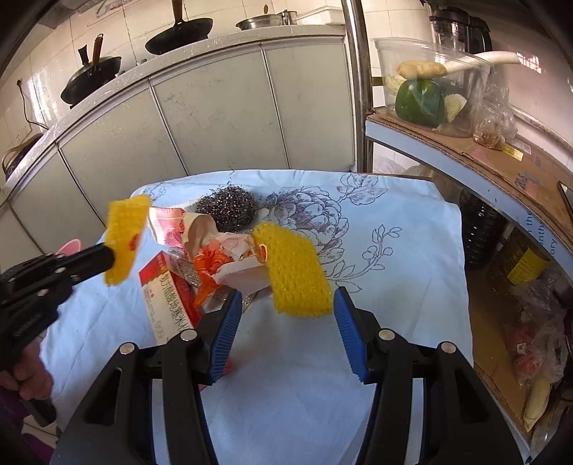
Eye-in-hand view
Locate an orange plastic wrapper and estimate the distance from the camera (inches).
x=211, y=265, 6.4 in
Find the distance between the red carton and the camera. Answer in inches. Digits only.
6.4
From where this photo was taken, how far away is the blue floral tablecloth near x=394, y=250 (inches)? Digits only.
7.4
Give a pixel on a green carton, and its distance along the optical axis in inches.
green carton not visible
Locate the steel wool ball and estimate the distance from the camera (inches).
x=227, y=209, 8.3 in
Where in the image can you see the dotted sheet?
can't see any dotted sheet
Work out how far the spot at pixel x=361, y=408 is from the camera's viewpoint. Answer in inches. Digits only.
4.2
